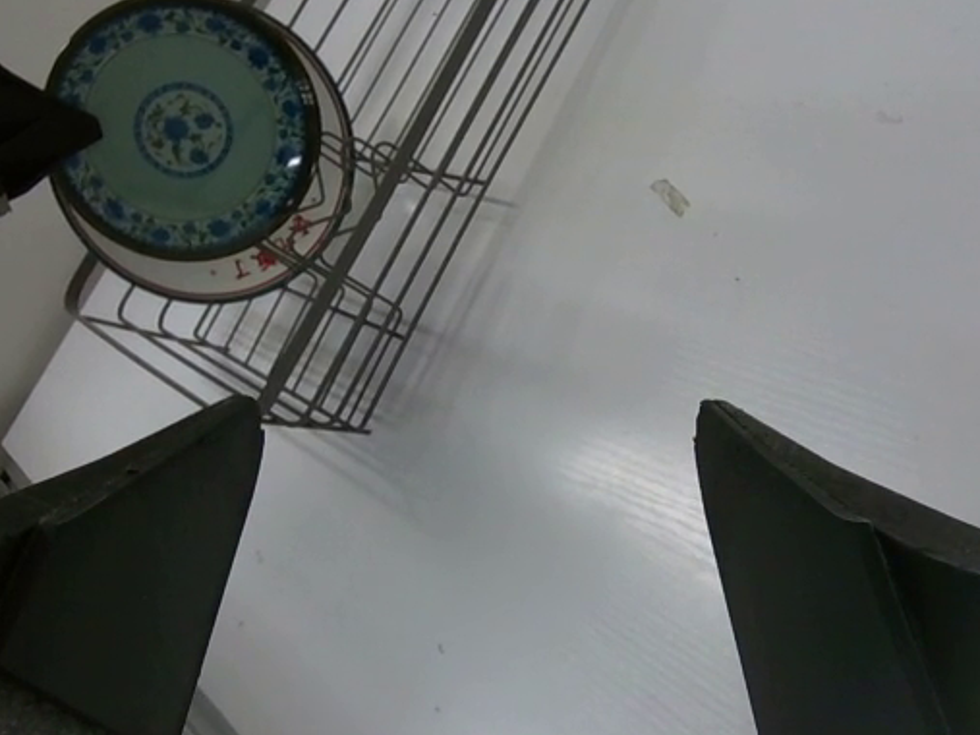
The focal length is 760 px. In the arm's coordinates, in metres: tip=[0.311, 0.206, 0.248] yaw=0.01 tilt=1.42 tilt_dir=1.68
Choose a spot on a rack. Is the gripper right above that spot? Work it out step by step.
Rack: at (447, 70)
Where the gripper would land: (774, 595)
Offset right in the image ≈ -0.104 m
Offset up in the image ≈ 0.266 m
Image right, in the arm's axes = (cos(yaw), sin(yaw)) = (cos(0.01), sin(0.01)) = (1.000, 0.010)
Image up, in the arm's axes = (-sin(yaw), cos(yaw)) = (-0.010, 1.000)
Move = offset right · image right + offset up · image up = -0.104 · (1.000, 0.010) + 0.266 · (-0.010, 1.000) = (-0.107, 0.265) m
Goal = tip + move = (0.311, 0.206) + (-0.107, 0.265) = (0.204, 0.471) m
Distance to move = √((-0.107)² + 0.265²) = 0.286 m
Lined up (within 0.02 m)? 0.286 ≥ 0.02, so no
